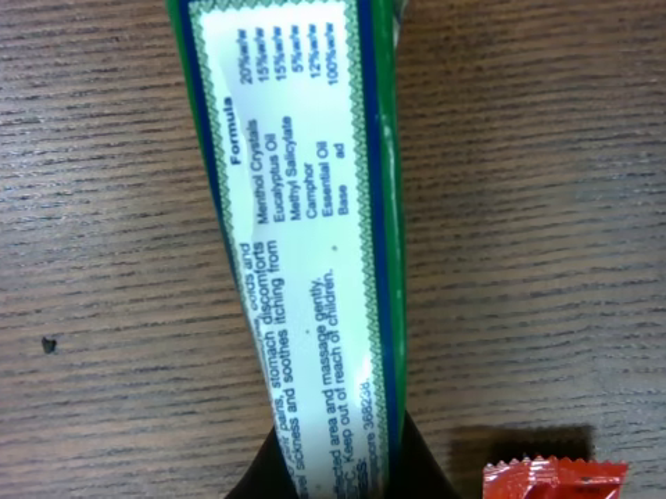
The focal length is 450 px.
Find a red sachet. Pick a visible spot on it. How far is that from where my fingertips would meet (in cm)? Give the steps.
Where the fingertips would meet: at (345, 413), depth ~ 9.5 cm
Red sachet: at (552, 478), depth ~ 9.9 cm
Ahead = object depth - fingertip depth = 9.9 - 9.5 = 0.4 cm
Right of the fingertips ~ 4.6 cm
Down from the fingertips ~ 1.7 cm
Distance = sqrt(ahead**2 + right**2 + down**2) = sqrt(0.4**2 + 4.6**2 + 1.7**2) = 4.9 cm
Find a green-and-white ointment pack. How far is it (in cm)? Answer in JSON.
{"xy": [303, 208], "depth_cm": 5.3}
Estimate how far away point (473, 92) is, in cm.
8.9
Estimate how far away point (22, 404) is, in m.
0.099
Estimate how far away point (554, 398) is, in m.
0.104
